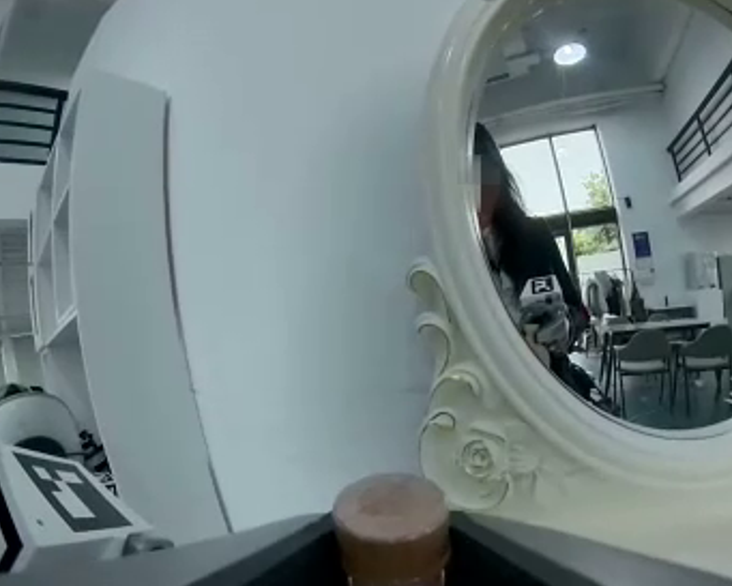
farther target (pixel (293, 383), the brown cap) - Pixel (293, 383).
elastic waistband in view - No.
